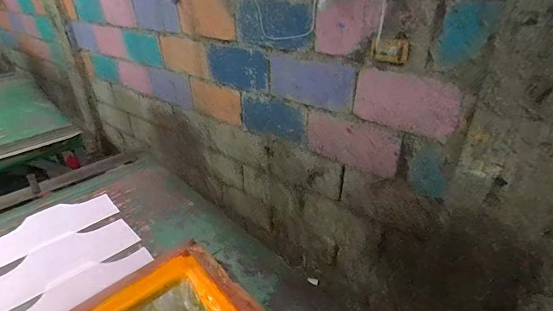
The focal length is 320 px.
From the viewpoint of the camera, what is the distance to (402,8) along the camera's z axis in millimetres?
977

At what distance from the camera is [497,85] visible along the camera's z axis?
0.97m

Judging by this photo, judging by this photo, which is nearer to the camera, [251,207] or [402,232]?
[402,232]

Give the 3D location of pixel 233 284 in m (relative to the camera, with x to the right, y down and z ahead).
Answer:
(-0.087, 0.263, 0.658)

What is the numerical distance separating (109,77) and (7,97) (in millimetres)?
765

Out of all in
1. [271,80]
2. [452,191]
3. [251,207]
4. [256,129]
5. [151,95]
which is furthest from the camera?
[151,95]

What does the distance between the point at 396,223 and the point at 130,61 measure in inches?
78.33

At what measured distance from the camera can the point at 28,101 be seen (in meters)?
1.85

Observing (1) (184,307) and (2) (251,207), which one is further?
(2) (251,207)

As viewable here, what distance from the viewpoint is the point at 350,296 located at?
5.612 ft

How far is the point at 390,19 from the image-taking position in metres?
1.02

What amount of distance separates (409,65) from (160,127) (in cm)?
177.9

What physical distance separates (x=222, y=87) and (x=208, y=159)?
1.813 feet

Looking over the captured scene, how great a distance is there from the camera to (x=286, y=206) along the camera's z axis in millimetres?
1788

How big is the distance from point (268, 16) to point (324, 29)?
271mm

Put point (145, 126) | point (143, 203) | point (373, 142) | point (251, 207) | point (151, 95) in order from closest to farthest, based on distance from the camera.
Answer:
point (143, 203)
point (373, 142)
point (251, 207)
point (151, 95)
point (145, 126)

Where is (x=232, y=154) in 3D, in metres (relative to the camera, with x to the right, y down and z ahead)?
(-0.263, -0.008, 1.907)

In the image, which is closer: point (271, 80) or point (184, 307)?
point (184, 307)

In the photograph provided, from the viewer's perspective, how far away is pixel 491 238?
110.7 cm

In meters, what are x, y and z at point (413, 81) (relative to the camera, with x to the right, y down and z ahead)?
(0.447, -0.240, 1.050)

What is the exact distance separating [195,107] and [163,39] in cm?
43.0

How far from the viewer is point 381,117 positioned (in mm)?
1191

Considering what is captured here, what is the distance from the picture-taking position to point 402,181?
4.064 feet
